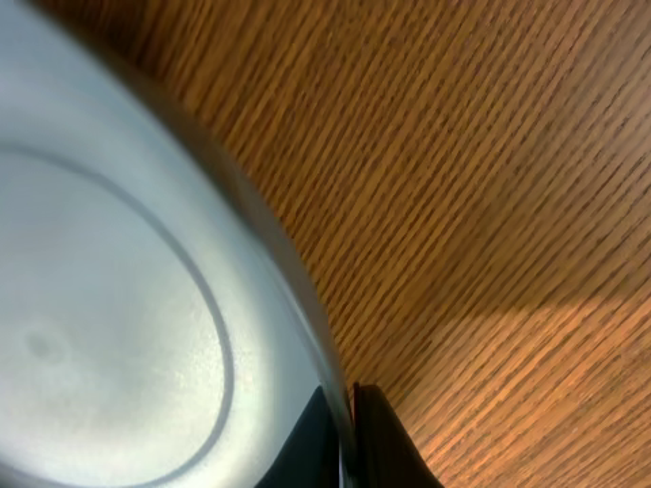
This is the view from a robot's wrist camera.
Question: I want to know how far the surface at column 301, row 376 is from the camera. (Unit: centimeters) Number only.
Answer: 11.8

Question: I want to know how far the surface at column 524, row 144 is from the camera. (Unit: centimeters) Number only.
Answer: 9.4

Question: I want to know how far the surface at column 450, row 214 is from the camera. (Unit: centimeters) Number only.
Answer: 10.2

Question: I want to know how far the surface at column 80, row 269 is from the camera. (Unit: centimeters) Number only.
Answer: 12.4

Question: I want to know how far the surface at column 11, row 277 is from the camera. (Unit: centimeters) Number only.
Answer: 13.0

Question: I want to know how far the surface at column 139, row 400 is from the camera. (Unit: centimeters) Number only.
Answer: 13.4

